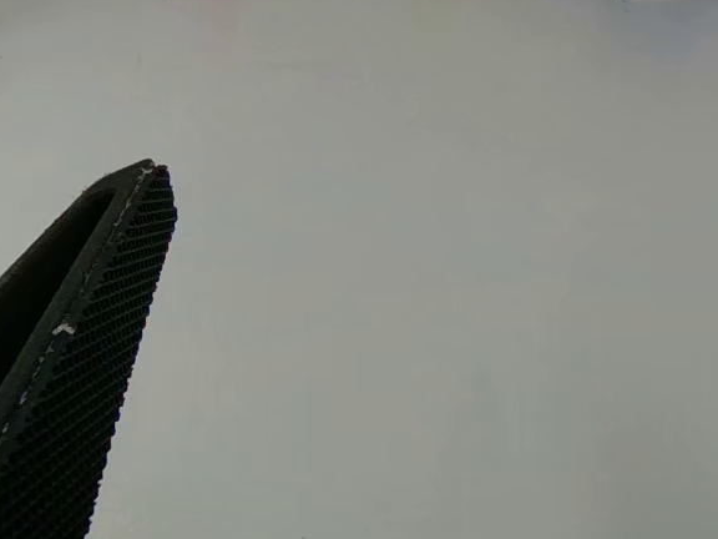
Input: Where along the depth axis is pixel (413, 129), counting from the camera (centimeters)? Return JSON.
Output: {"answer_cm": 40}
Input: Find the real distance, not the image one, between pixel (172, 280) and pixel (212, 111). Report lengths in centimeters. Return JSON.
Output: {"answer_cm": 13}
Input: Find which of pixel (238, 529) and pixel (212, 111) lies farther from the camera. Return JSON.
Output: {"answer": "pixel (212, 111)"}
Input: Estimate depth: pixel (237, 28). Report lengths in centimeters. Return JSON.
Output: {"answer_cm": 49}
Input: Is pixel (172, 280) more distant from the camera than 20 centimeters? Return JSON.
Output: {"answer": true}
Input: Which is farther from the spot the photo was taken from, pixel (55, 102) or pixel (294, 164)? Return JSON.
Output: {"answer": "pixel (55, 102)"}
